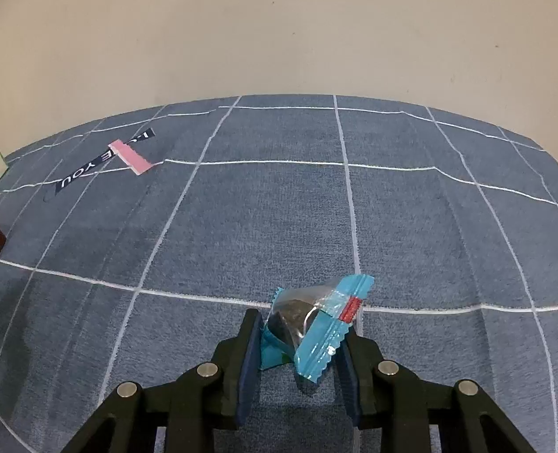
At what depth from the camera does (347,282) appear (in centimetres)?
9.8

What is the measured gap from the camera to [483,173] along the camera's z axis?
20.7 centimetres

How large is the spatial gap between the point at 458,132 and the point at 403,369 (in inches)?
12.05

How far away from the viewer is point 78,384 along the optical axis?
0.101m

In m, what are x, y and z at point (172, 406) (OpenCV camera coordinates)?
(-0.029, 0.046, 0.055)

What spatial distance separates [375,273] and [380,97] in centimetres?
28.0

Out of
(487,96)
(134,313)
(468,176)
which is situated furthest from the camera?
(487,96)

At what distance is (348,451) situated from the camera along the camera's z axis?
0.081m

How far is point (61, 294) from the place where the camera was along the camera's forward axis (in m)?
0.143

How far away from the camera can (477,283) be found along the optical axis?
130mm

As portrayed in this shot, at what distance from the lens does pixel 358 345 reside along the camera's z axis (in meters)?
0.084

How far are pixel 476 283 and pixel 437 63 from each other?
11.77 inches

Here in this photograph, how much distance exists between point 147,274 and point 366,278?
0.126 m

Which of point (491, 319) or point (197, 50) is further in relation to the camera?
point (197, 50)

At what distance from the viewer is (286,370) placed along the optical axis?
0.110 m

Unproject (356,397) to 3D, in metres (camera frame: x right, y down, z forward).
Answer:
(0.021, 0.047, 0.062)

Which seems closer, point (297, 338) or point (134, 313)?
point (297, 338)

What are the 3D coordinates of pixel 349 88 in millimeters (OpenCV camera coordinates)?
(90, -185, 319)

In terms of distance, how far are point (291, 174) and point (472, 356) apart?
17.4cm

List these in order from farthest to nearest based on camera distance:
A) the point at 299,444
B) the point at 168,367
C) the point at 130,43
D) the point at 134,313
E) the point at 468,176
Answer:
1. the point at 130,43
2. the point at 468,176
3. the point at 134,313
4. the point at 168,367
5. the point at 299,444

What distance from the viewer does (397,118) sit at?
27.8 cm

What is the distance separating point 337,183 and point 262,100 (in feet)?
0.633

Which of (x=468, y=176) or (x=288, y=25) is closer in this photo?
(x=468, y=176)
